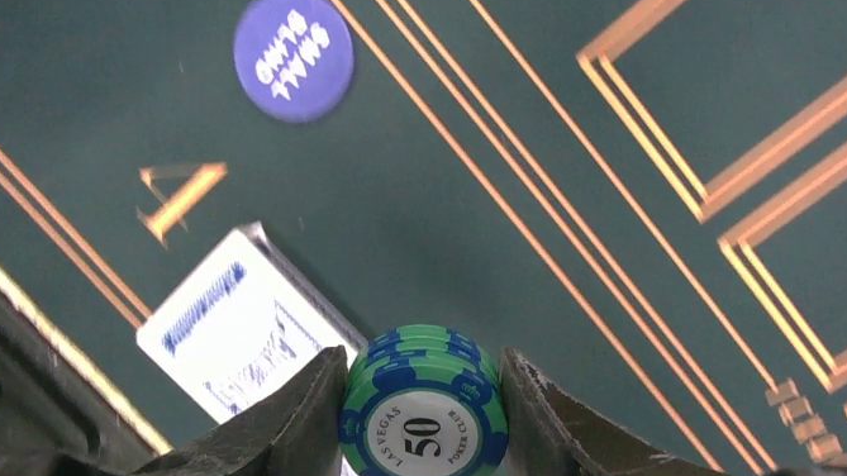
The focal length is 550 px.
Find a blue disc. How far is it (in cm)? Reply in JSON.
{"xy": [294, 56], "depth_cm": 21.4}
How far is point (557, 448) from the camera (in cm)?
8.0
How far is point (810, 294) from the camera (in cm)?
21.9
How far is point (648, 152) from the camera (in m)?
0.212
